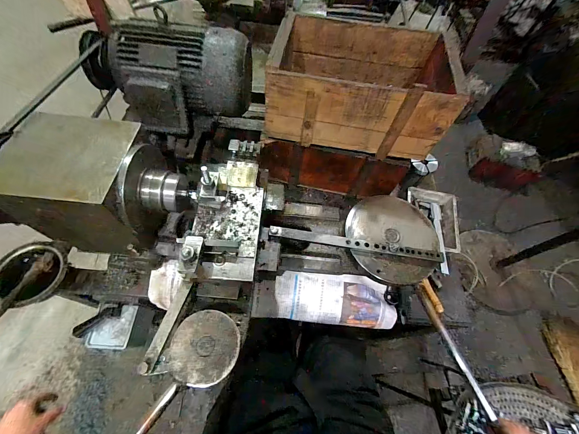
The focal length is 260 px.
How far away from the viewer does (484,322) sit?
4.582 ft

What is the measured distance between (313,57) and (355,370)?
0.715 m

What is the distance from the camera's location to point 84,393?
3.418 ft

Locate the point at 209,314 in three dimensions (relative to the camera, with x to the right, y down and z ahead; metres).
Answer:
(-0.123, 0.150, 0.397)

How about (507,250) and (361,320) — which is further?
(507,250)

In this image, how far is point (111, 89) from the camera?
0.627m

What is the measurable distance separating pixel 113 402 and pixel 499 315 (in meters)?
1.849

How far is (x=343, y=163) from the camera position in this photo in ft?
2.025

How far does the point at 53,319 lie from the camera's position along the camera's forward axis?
1139 millimetres

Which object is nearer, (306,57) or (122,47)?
(122,47)

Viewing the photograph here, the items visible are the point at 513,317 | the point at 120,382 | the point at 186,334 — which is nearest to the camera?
the point at 186,334

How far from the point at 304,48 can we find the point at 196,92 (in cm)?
27.6

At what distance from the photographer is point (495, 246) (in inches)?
57.31

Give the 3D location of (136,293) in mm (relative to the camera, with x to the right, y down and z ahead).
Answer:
(-350, 174, 585)

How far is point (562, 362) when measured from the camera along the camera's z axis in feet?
4.194

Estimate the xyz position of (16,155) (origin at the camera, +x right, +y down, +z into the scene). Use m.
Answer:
(-0.397, -0.090, 0.367)

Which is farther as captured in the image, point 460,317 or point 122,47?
point 460,317

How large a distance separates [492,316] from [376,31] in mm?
1512

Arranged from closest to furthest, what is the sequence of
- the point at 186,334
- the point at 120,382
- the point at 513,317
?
the point at 186,334 < the point at 120,382 < the point at 513,317

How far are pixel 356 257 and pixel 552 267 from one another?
5.507 feet

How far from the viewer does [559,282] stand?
4.724ft

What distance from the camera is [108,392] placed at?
3.421ft

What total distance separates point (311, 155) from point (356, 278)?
0.301 meters
